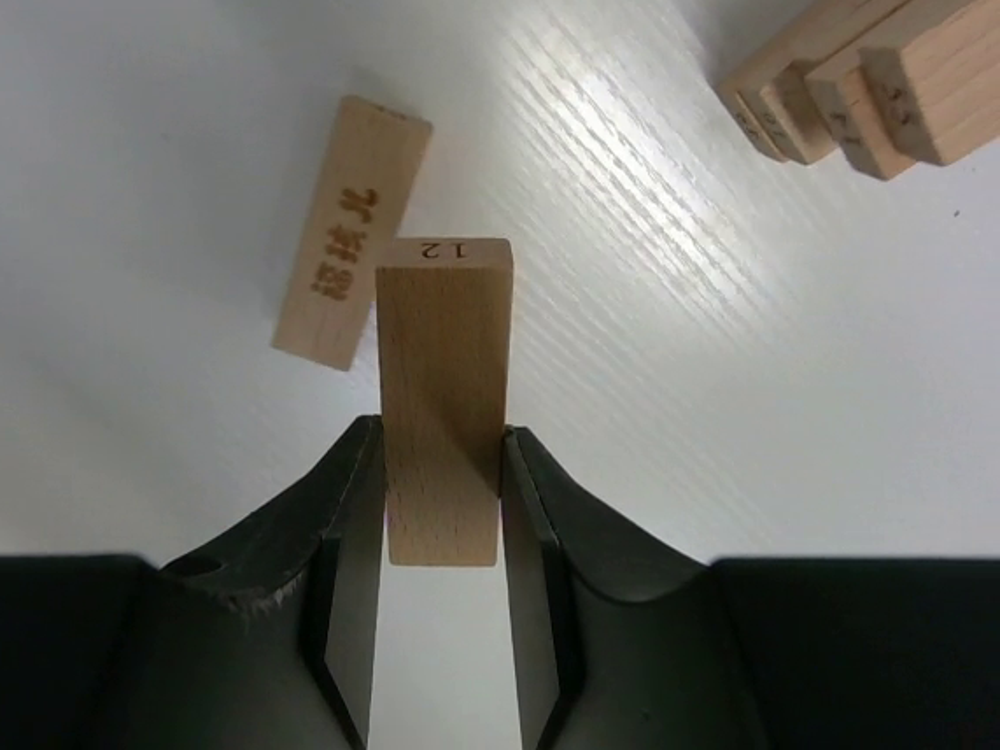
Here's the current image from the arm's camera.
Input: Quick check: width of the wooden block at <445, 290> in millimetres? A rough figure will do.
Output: About 24 millimeters.
